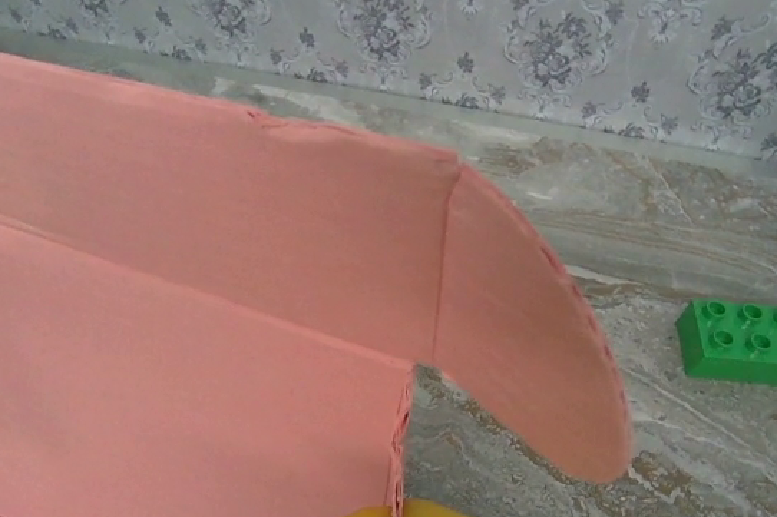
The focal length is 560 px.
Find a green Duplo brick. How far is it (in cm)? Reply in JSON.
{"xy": [746, 342], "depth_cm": 24.7}
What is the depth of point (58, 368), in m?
0.139
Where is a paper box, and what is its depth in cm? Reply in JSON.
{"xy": [191, 292], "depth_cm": 11.0}
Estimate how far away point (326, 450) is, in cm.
11.8
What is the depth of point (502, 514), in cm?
22.6
